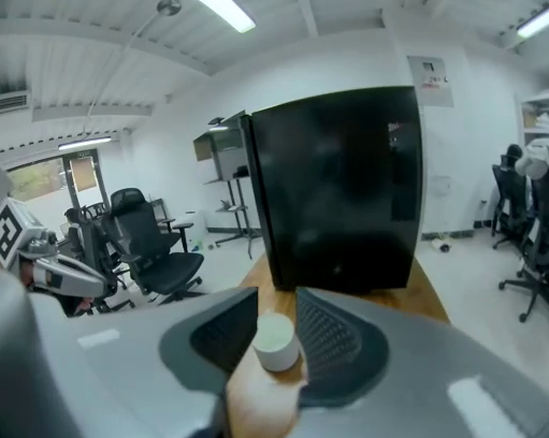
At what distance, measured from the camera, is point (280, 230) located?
0.394m

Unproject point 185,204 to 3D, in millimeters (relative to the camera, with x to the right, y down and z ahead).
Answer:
(-1847, -291, 3085)

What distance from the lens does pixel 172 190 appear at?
10.220ft

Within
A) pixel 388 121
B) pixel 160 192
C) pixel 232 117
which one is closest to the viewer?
pixel 388 121

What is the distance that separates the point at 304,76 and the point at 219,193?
213.8cm

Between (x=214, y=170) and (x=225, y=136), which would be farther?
(x=214, y=170)

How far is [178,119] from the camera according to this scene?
2454 millimetres

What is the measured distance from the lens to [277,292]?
467 millimetres

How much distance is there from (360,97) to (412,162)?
0.159 metres

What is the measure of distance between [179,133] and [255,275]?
3.170 m

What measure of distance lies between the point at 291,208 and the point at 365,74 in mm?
2069

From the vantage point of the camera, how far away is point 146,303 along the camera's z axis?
1382mm

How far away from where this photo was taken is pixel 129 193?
1118 mm

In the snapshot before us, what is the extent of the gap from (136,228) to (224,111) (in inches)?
78.19

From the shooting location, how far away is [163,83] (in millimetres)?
1939

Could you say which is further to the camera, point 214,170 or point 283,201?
point 214,170

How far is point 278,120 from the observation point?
0.982 feet

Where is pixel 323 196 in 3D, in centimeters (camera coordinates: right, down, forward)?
(10.4, -4.6, 32.9)

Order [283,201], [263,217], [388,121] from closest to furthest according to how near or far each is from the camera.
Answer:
1. [388,121]
2. [283,201]
3. [263,217]

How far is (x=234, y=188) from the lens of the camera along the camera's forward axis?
7.658 ft

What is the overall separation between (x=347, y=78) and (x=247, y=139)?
195.2 centimetres

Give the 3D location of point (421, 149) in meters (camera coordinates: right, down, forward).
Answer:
(0.283, -0.131, 0.228)

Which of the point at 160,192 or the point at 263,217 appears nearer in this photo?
the point at 263,217
